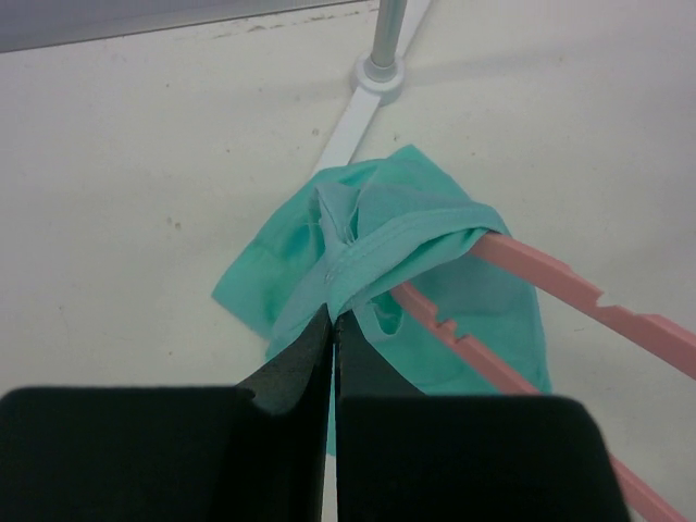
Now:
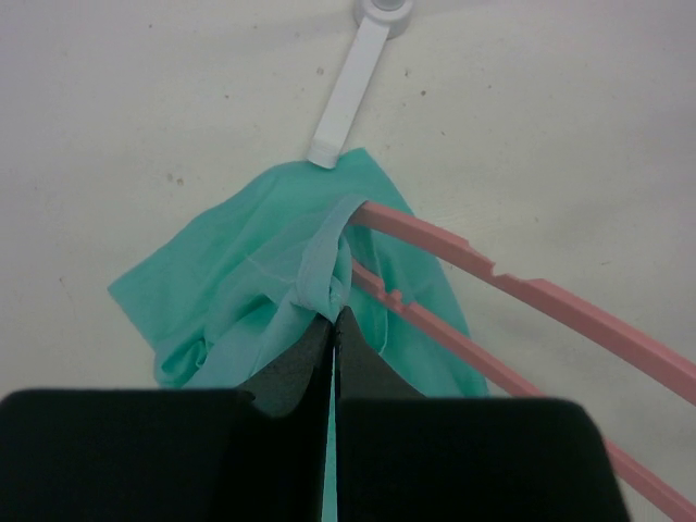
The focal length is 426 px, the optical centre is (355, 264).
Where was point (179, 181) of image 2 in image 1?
[178, 224]
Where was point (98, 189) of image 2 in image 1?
[104, 227]
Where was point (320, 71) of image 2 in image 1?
[315, 132]
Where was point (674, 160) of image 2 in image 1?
[651, 232]
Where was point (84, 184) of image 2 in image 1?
[93, 222]
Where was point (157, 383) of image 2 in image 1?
hidden
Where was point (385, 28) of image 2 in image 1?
[377, 97]
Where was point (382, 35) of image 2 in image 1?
[374, 102]
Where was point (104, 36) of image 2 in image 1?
[127, 92]
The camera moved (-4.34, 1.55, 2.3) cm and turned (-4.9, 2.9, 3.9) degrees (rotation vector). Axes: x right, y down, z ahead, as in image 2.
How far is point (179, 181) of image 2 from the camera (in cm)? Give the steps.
In image 1: (178, 224)
Lens distortion: small
With the camera's turn undone = (178, 224) rotated by (4.9, -2.9, -3.9) degrees = (146, 199)
Shift in x = 146 - 179 = -33 px
Pixels from centre = 146 - 355 = -209 px
Depth = (focal length * move right - pixels from centre * move ahead) / shift = (426 * (-4.34) - (-209) * 2.3) / (-33) = (-1848.84 - (-480.7)) / (-33) = -1368.14 / (-33) = 41.5 cm
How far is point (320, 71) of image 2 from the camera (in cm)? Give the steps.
In image 1: (315, 132)
Lens distortion: small
With the camera's turn undone = (315, 132) rotated by (4.9, -2.9, -3.9) degrees = (281, 94)
Shift in x = 281 - 320 = -39 px
Pixels from centre = 281 - 355 = -74 px
Depth = (focal length * move right - pixels from centre * move ahead) / shift = (426 * (-4.34) - (-74) * 2.3) / (-39) = (-1848.84 - (-170.2)) / (-39) = -1678.64 / (-39) = 43.0 cm
